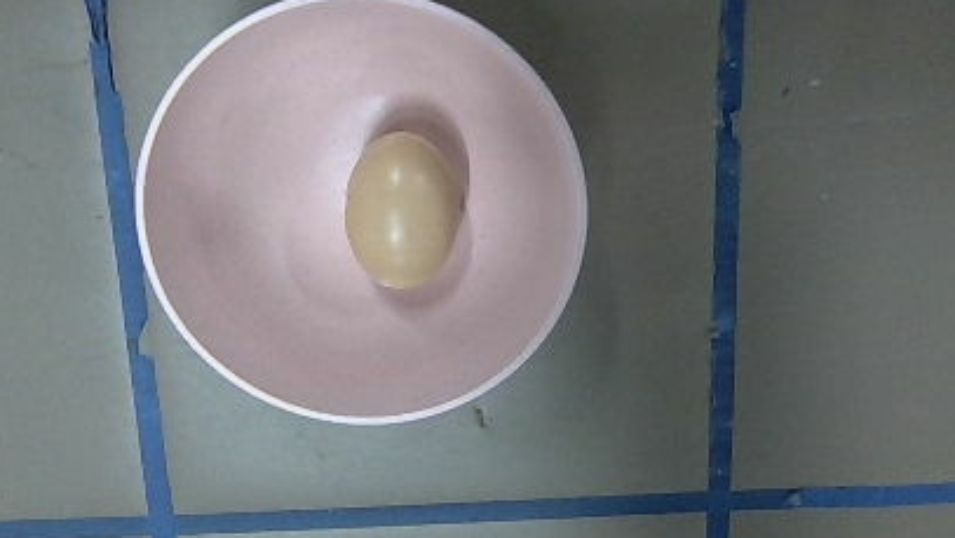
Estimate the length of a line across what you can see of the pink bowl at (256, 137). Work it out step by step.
True size ~ 15.4 cm
Edges: (137, 205), (585, 205)
Size in pixels = 585 - 137 = 448 px
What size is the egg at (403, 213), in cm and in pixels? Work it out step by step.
True size ~ 5.7 cm
Edges: (403, 132), (403, 287)
Size in pixels = 287 - 132 = 155 px
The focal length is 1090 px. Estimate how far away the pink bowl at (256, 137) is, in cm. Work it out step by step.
Depth = focal length * true size / size in pixels = 1090 * 15.4 / 448 = 37.5 cm
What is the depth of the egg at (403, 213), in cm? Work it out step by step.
Depth = focal length * true size / size in pixels = 1090 * 5.7 / 155 = 40.1 cm
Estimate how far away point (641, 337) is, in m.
0.452
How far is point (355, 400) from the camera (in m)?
0.403
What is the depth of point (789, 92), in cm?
42.4
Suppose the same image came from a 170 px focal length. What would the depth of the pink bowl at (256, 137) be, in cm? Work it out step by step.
Depth = focal length * true size / size in pixels = 170 * 15.4 / 448 = 5.8 cm
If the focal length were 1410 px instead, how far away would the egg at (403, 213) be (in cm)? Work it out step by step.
Depth = focal length * true size / size in pixels = 1410 * 5.7 / 155 = 51.9 cm
